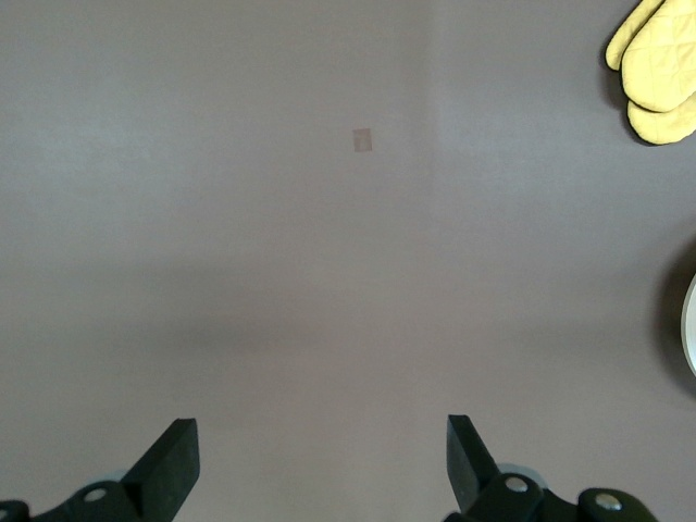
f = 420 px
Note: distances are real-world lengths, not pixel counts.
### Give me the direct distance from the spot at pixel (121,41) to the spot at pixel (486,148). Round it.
about 50 cm

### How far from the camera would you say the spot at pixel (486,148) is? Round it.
about 56 cm

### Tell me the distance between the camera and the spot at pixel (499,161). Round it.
about 56 cm

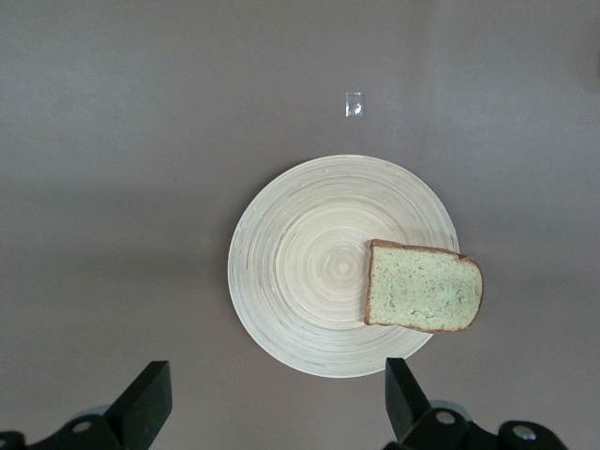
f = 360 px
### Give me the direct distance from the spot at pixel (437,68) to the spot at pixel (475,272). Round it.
about 26 cm

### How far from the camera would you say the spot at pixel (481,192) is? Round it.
about 49 cm

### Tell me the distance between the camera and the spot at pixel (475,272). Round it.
about 44 cm

